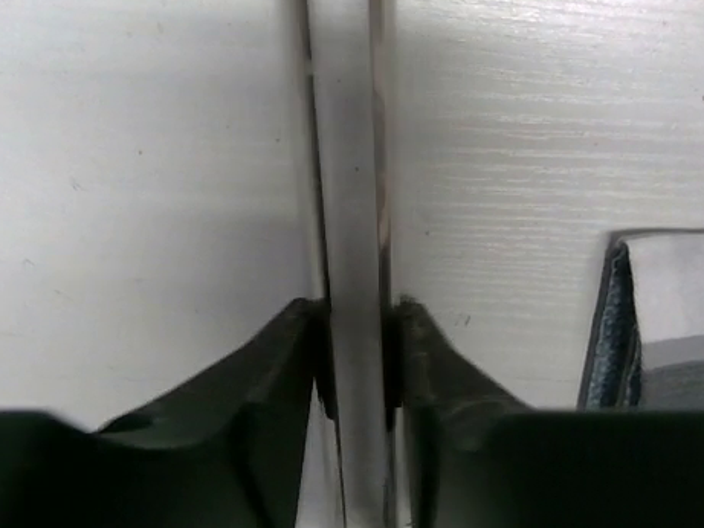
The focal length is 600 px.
Tell me the distance from the camera to the spot at (384, 376).
(1) 22.1 cm (2) 7.6 cm (3) 15.5 cm (4) 10.9 cm
3
How far off is the spot at (167, 305) from whoever took this picture?
(1) 15.3 cm (2) 30.4 cm (3) 7.7 cm (4) 60.5 cm
1
Which sits in front relative to the camera, the spot at (86, 99) or the spot at (235, 365)?
(1) the spot at (235, 365) (2) the spot at (86, 99)
1
How far is the spot at (469, 322) from me, looking through this camera?
(1) 8.0 cm (2) 14.8 cm (3) 27.6 cm (4) 4.3 cm
2
What depth would a depth sensor at the camera report for the spot at (64, 298)?
(1) 7.7 cm (2) 3.8 cm (3) 15.4 cm
3
Calculate the distance from the spot at (235, 365) to the spot at (86, 99).
(1) 34.1 cm (2) 15.9 cm (3) 73.1 cm (4) 7.4 cm
4
What's the distance from my viewpoint to the spot at (472, 254)?
(1) 14.1 cm (2) 31.5 cm (3) 21.1 cm (4) 9.5 cm
1
Length of the straight line joining the spot at (469, 322) and the spot at (167, 305)?
(1) 1.9 cm (2) 1.0 cm (3) 7.6 cm (4) 3.8 cm
3
